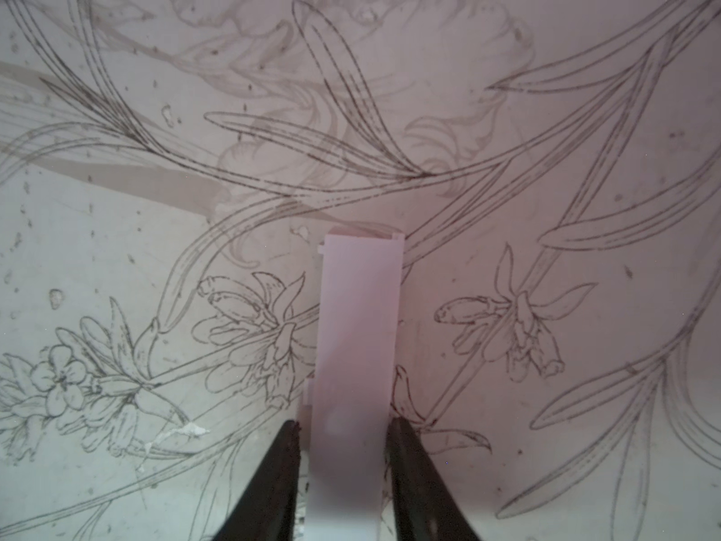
How far back from the lens is the loose white cover @ <358, 328>?
approximately 9.4 cm
Where along the depth axis is the spot at <383, 262>, counting from the camera?
approximately 9.3 cm
The spot at <695, 96> closer than 4 cm to the lens?
no
How far off is the spot at <334, 462> from whoever took this picture?
approximately 9.8 cm
How much is the distance from the spot at <383, 262> to the loose white cover @ <358, 328>?
approximately 2.0 cm
What is the distance between the camera and the spot at <472, 65>?
approximately 9.1 cm
How far into the scene is the spot at <437, 147>, counting from the camera?
approximately 9.3 cm
